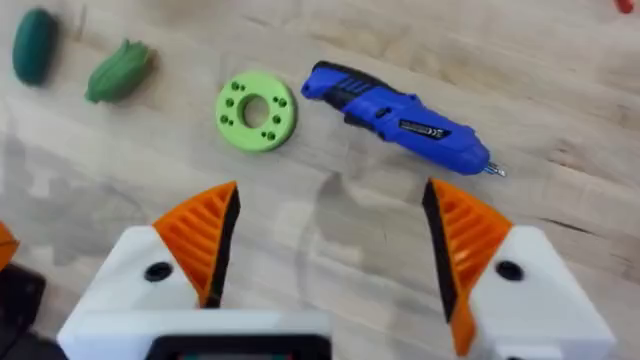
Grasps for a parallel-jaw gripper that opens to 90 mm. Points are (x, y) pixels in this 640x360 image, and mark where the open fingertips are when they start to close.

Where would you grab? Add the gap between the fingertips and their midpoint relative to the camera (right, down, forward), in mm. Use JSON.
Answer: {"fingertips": [[259, 110], [278, 70]], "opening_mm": 50, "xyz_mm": [-64, -96, 419]}

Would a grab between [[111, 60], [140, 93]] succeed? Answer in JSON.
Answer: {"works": true}

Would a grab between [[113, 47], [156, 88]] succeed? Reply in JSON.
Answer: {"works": true}

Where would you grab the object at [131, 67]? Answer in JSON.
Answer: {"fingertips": [[110, 51], [147, 96]]}

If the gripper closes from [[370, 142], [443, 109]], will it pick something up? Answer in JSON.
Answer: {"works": true}

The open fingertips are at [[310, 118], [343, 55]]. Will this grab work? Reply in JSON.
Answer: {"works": false, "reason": "off_balance"}

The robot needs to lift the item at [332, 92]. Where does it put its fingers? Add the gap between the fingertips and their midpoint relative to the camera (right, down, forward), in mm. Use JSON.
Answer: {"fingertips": [[378, 150], [411, 85]], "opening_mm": 77, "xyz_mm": [76, -60, 393]}

